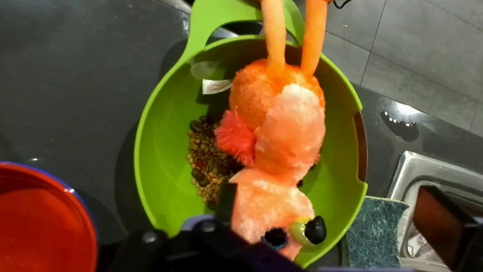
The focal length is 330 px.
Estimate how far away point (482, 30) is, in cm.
153.1
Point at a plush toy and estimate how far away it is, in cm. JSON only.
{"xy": [270, 132], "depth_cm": 24.1}
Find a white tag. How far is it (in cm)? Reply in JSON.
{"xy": [212, 86], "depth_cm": 28.9}
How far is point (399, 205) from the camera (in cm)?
37.6
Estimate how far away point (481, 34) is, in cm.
153.0
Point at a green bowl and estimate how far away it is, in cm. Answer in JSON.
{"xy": [334, 187], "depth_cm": 30.6}
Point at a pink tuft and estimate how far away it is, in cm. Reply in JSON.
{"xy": [234, 136], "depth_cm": 25.9}
